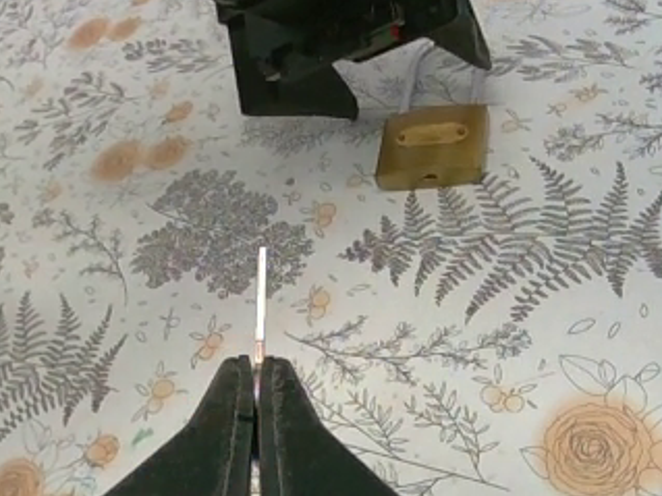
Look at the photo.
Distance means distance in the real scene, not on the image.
### How far is the spot at pixel (366, 422) away from the spot at pixel (69, 50)? Reply in plain English.
I get 0.455m.

### The spot at pixel (407, 405): less than 0.6m from camera?
Yes.

### Distance from the spot at pixel (407, 405) to the spot at pixel (175, 96)? Reply in plain English.
About 0.311m apart.

### Which is at less depth: the spot at pixel (366, 422) or the spot at pixel (208, 293)? Reply in plain English.
Closer: the spot at pixel (366, 422)

### What's the z-distance of the spot at pixel (281, 216) from the camera? Reply in plain English.
I'd say 0.467m.

### Between the spot at pixel (119, 347) and the spot at pixel (69, 50), which is nearer the lens? Reply in plain English.
I'd say the spot at pixel (119, 347).

### Tell me how far into the scene the spot at pixel (175, 96) sits, measured from the camera. Reply in plain English.
The camera is 0.576m from the spot at pixel (175, 96).

### Using depth, how far is the spot at pixel (281, 216) from the spot at pixel (119, 347)? Reply in plain English.
About 0.118m apart.

